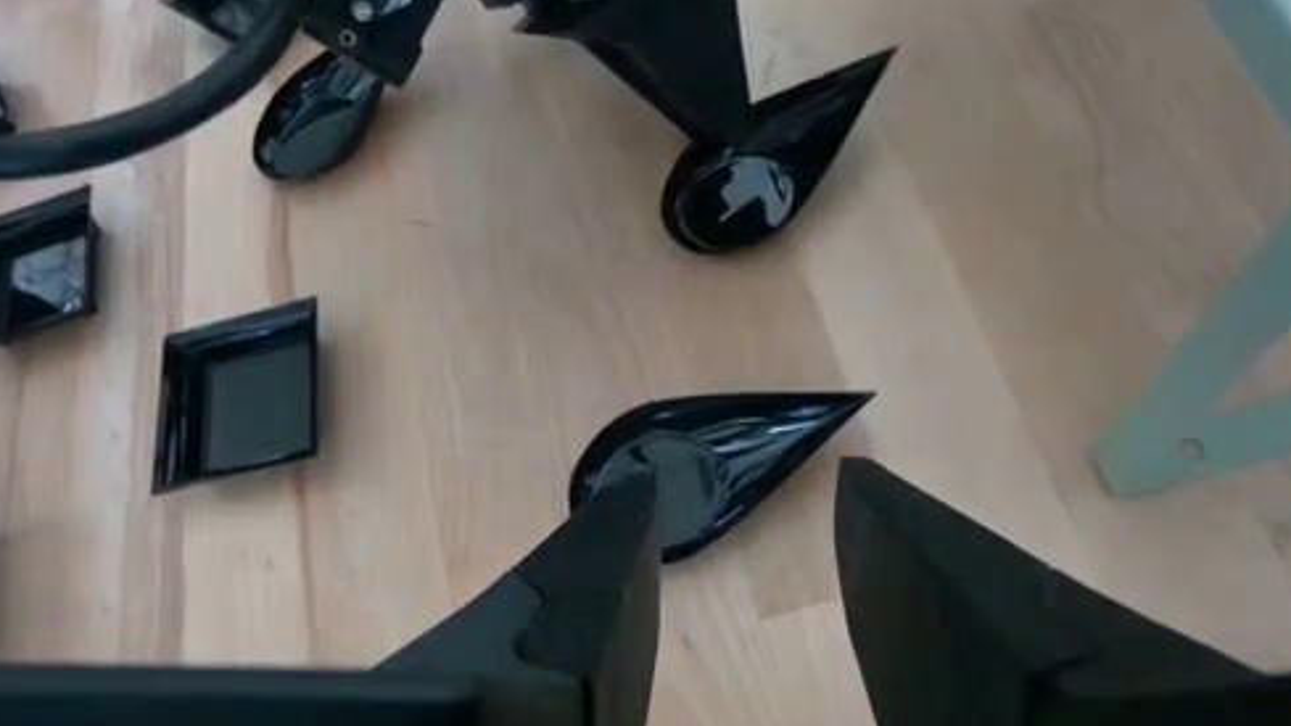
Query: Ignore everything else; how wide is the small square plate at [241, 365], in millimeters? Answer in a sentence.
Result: I'd say 59 millimeters.
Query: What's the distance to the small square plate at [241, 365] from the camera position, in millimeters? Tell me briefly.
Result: Looks like 313 millimeters.
